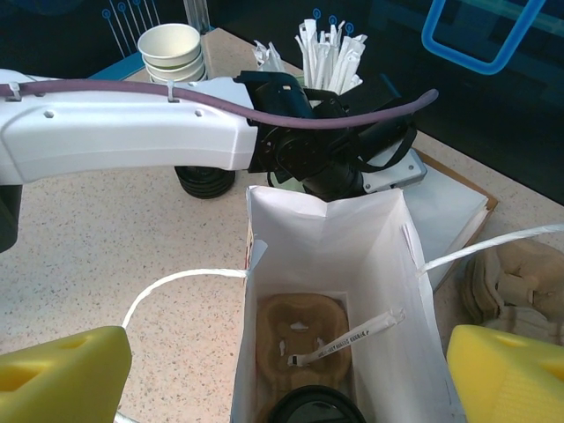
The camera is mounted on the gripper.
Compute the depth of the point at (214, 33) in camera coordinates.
Looks like 819 mm.
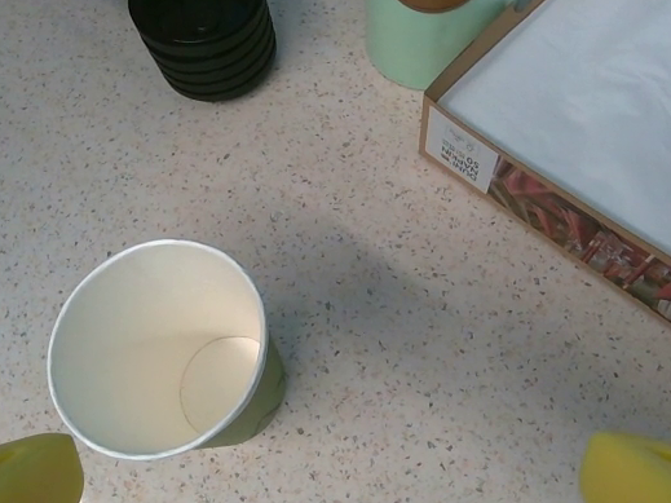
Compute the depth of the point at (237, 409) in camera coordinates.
Looks like 182 mm.
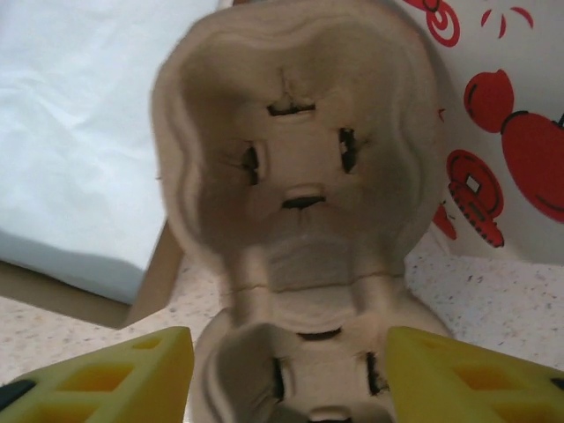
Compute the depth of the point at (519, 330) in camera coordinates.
Looks like 220 mm.
